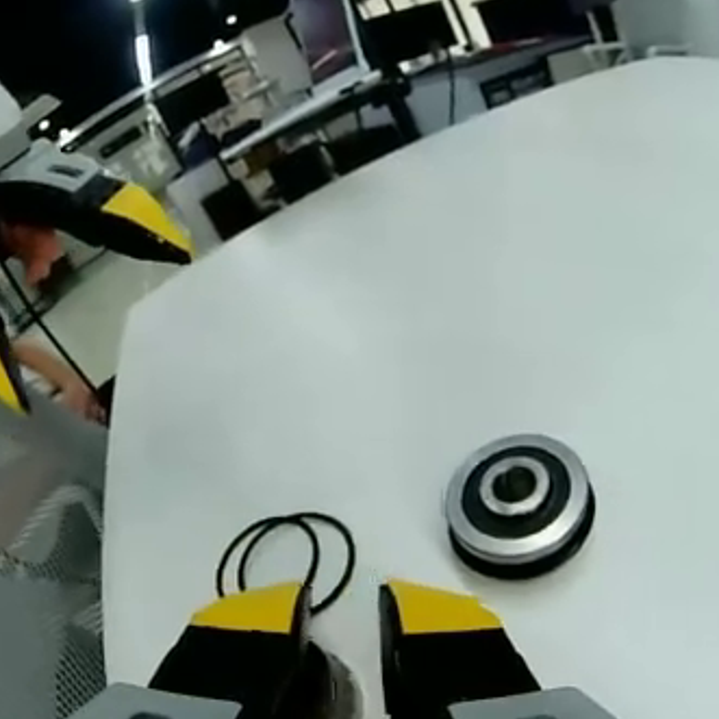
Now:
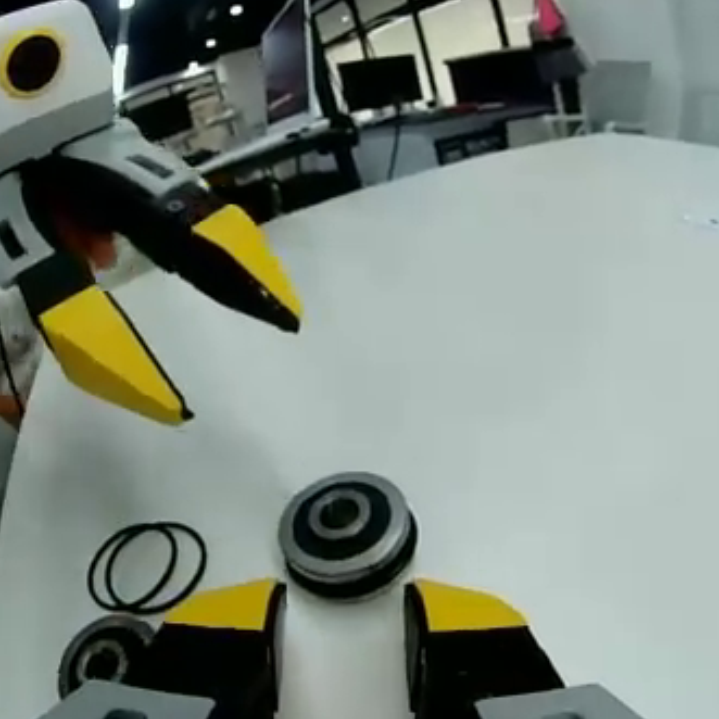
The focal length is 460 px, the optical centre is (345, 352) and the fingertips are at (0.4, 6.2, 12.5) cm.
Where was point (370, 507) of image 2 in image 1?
[548, 476]
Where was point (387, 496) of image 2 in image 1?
[564, 463]
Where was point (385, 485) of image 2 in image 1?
[560, 449]
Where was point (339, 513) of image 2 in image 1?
[515, 485]
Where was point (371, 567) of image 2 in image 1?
[550, 545]
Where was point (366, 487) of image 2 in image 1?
[540, 453]
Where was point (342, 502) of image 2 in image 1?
[516, 472]
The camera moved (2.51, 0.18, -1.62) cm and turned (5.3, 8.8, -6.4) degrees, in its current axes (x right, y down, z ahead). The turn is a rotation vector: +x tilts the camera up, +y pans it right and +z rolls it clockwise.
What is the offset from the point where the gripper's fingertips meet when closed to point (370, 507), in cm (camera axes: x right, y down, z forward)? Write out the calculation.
Same point in image 1: (548, 476)
Lens distortion: too large to triangulate
Estimated depth ≈ 13.6 cm
Right of the camera ≈ 0.8 cm
Down from the camera ≈ 4.8 cm
From the fingertips = (right, down, depth) - fingertips = (0.8, 4.8, 13.6) - (0.4, 6.2, 12.5) = (0.4, -1.4, 1.1) cm
Between the fingers? maybe
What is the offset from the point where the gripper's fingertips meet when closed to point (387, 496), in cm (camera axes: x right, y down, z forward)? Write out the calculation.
Same point in image 1: (564, 463)
Lens distortion: too large to triangulate
Estimated depth ≈ 14.0 cm
Right of the camera = (x - centre x) × depth / focal length = (387 - 345) × 14.0 / 460 = 1.3 cm
Down from the camera = (y - centre y) × depth / focal length = (496 - 352) × 14.0 / 460 = 4.4 cm
From the fingertips = (right, down, depth) - fingertips = (1.3, 4.4, 14.0) - (0.4, 6.2, 12.5) = (0.9, -1.8, 1.5) cm
Between the fingers? maybe
